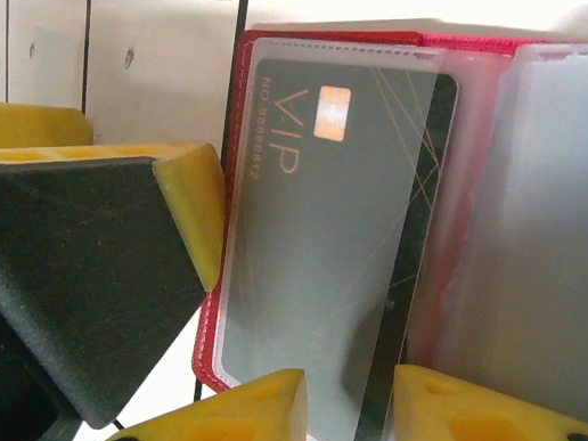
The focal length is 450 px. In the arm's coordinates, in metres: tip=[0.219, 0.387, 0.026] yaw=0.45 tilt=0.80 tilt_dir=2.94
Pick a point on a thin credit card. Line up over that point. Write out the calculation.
Thin credit card: pixel (341, 157)
Spot straight below the gripper: (364, 383)
Error right in the image: about -0.003 m
Error up in the image: about 0.049 m
Image right, in the arm's axes = (cos(yaw), sin(yaw)) = (cos(0.45), sin(0.45)) = (0.900, 0.435)
Image up, in the arm's axes = (-sin(yaw), cos(yaw)) = (-0.435, 0.900)
Move = error right * image right + error up * image up = -0.003 * (0.900, 0.435) + 0.049 * (-0.435, 0.900) = (-0.024, 0.043) m
New position = tip + move = (0.219, 0.387) + (-0.024, 0.043) = (0.195, 0.430) m
Length of the move = sqrt((-0.024)^2 + 0.043^2) = 0.049 m
Already lined up (within 0.02 m)? 0.049 >= 0.02, so no
